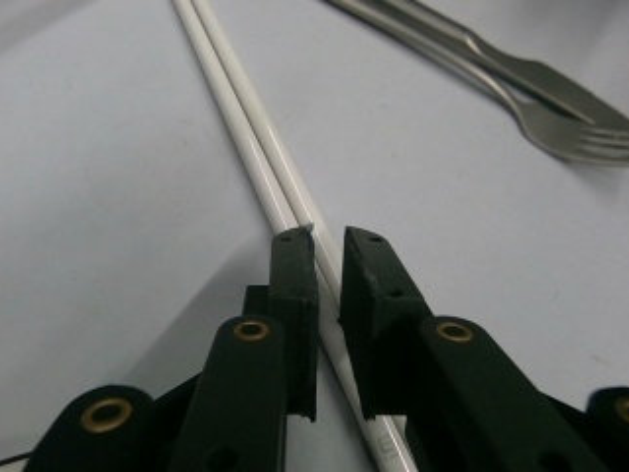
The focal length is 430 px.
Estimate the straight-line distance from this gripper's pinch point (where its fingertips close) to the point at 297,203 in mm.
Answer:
18

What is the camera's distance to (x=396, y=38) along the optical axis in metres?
0.177

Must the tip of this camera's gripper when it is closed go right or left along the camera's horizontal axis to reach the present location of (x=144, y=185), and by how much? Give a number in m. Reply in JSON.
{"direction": "left", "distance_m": 0.052}

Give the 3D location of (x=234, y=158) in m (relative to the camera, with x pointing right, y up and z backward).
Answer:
(-0.025, 0.024, -0.133)

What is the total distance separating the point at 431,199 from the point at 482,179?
0.079ft

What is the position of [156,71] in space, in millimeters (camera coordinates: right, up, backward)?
(-53, 55, -139)

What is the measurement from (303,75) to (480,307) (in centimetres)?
10.0

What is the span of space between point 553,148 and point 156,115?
5.76 inches

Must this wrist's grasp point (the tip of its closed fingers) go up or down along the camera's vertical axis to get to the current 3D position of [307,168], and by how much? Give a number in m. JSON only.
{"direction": "up", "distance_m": 0.029}

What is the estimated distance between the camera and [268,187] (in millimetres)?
121

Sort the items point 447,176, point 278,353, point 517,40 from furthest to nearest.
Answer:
point 517,40, point 447,176, point 278,353

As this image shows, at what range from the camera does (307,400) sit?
0.249 feet

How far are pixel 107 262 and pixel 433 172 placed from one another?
109 mm

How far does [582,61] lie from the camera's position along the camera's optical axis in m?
0.204

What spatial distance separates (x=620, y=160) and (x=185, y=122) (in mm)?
156

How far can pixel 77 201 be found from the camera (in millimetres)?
114

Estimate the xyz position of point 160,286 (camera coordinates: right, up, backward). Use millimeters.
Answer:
(-41, -13, -110)

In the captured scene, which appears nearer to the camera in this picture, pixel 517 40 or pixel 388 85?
pixel 388 85

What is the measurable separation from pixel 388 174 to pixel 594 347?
0.085m

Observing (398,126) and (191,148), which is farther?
(398,126)

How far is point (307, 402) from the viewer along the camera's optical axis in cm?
7.6

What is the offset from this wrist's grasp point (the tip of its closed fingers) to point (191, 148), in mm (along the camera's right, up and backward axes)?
(-41, 35, -16)

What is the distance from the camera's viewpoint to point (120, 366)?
0.100 metres

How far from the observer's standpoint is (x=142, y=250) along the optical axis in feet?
0.370

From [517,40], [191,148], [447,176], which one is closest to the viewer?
[191,148]

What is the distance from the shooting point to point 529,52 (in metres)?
0.198
